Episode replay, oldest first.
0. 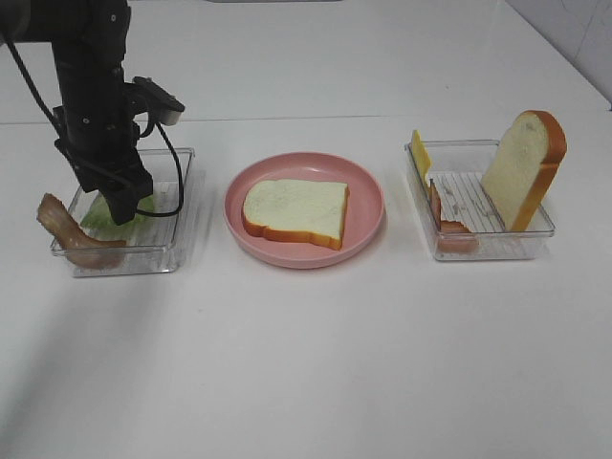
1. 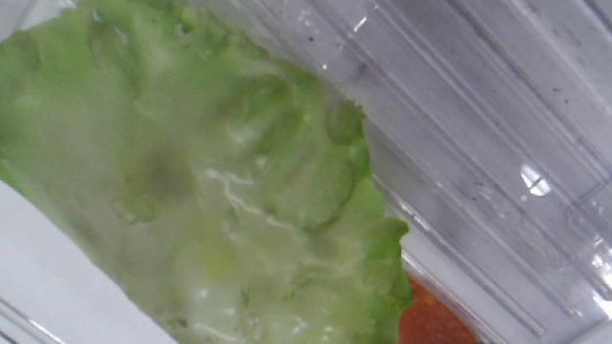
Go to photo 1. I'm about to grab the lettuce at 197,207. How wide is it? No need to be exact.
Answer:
Roughly 7 cm.
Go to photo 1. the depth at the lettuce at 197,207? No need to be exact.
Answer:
Roughly 13 cm.
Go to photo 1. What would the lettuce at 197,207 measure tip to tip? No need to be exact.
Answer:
Roughly 11 cm.
